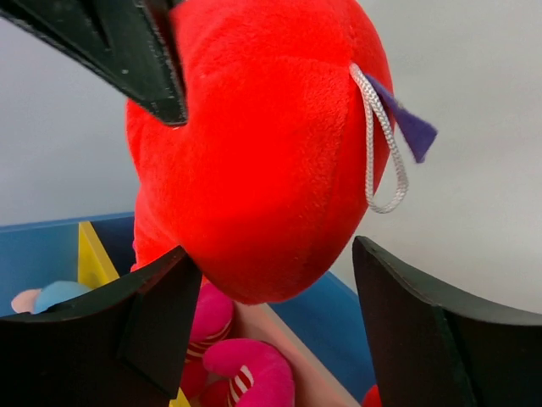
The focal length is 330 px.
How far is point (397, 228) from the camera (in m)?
0.40
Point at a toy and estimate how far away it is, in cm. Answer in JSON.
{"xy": [36, 300], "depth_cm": 33.1}
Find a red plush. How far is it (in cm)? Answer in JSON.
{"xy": [255, 186], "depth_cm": 10.8}
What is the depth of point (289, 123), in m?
0.10
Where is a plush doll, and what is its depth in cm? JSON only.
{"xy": [257, 372], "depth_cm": 31.4}
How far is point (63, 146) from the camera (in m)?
0.60
